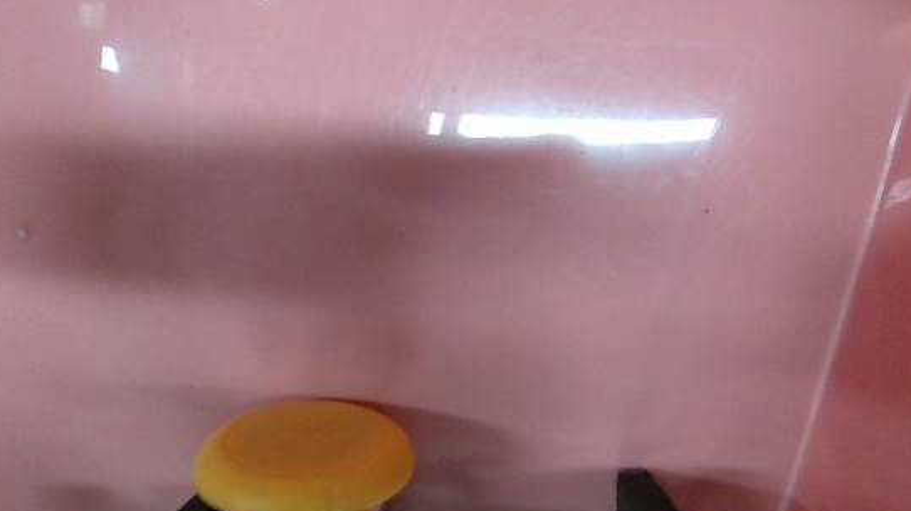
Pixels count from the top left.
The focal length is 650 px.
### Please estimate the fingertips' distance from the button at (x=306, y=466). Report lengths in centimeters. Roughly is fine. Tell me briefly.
The fingertips are 5 centimeters from the button at (x=306, y=466).

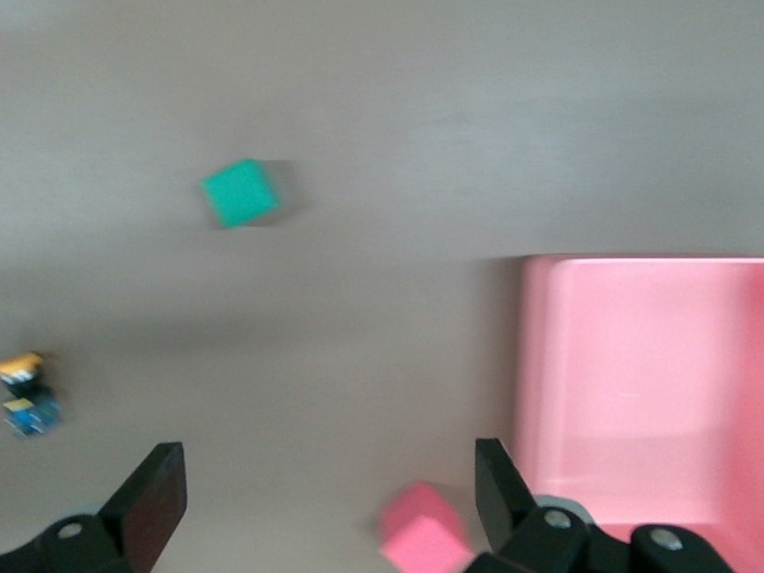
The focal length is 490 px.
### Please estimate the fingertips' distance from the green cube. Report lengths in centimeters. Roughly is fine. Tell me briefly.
The fingertips are 32 centimeters from the green cube.

